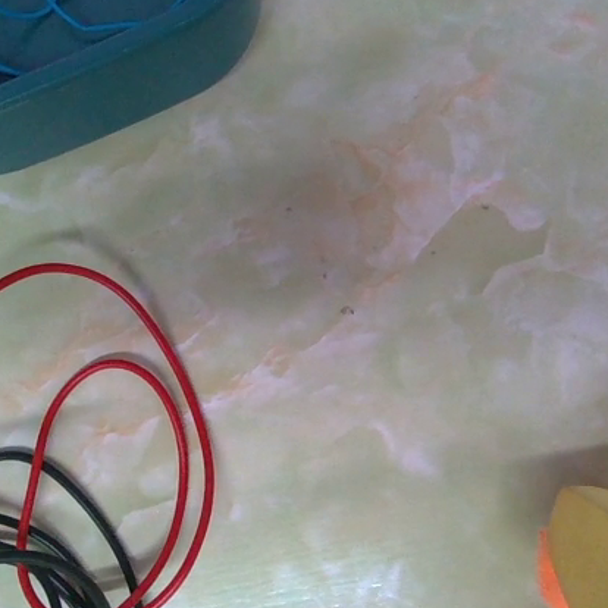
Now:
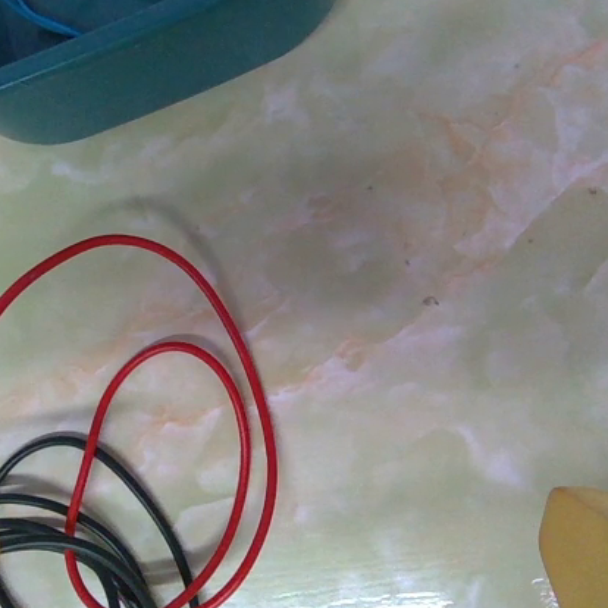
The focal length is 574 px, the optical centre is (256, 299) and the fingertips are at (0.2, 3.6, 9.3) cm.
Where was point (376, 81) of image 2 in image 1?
[292, 112]
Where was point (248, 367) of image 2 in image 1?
[182, 379]
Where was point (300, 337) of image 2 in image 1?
[229, 348]
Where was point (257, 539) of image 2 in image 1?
[196, 539]
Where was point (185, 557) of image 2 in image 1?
[130, 562]
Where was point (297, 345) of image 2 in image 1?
[226, 356]
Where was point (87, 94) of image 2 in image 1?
[21, 131]
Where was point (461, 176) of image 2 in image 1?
[371, 196]
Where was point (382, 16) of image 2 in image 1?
[295, 53]
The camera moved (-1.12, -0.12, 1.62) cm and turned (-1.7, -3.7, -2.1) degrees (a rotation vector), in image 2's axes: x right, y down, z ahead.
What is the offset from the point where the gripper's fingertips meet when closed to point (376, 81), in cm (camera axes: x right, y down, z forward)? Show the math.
In image 1: (292, 112)
Lens distortion: small
Corrected for the turn = (292, 112) rotated by (1.7, 3.7, 2.1) degrees = (337, 94)
Parallax in x = 337 - 376 = -39 px
Pixels from centre = 337 - 256 = 81 px
Depth = (focal length * move right - pixels from centre * move ahead) / parallax = (574 * (-1.12) - 81 * 1.62) / (-39) = (-642.88 - 131.22) / (-39) = -774.1 / (-39) = 19.8 cm
Right of the camera = (x - centre x) * depth / focal length = (376 - 256) * 19.8 / 574 = 4.1 cm
Down from the camera = (y - centre y) * depth / focal length = (81 - 299) * 19.8 / 574 = -7.5 cm
From the fingertips = (right, down, depth) - fingertips = (4.1, -7.5, 19.8) - (0.2, 3.6, 9.3) = (3.9, -11.1, 10.5) cm
Is that point where the fingertips would close? no
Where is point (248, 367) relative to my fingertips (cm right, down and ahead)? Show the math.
In image 1: (182, 379)
Lens distortion: small
Corrected for the turn = (182, 379) rotated by (1.7, 3.7, 2.1) degrees = (217, 359)
Parallax in x = 217 - 248 = -31 px
Pixels from centre = 217 - 256 = -39 px
Depth = (focal length * move right - pixels from centre * move ahead) / parallax = (574 * (-1.12) - (-39) * 1.62) / (-31) = (-642.88 - (-63.18)) / (-31) = -579.7 / (-31) = 18.7 cm
Right of the camera = (x - centre x) * depth / focal length = (248 - 256) * 18.7 / 574 = -0.3 cm
Down from the camera = (y - centre y) * depth / focal length = (367 - 299) * 18.7 / 574 = 2.2 cm
From the fingertips = (right, down, depth) - fingertips = (-0.3, 2.2, 18.7) - (0.2, 3.6, 9.3) = (-0.5, -1.4, 9.4) cm
Is that point where the fingertips would close? no
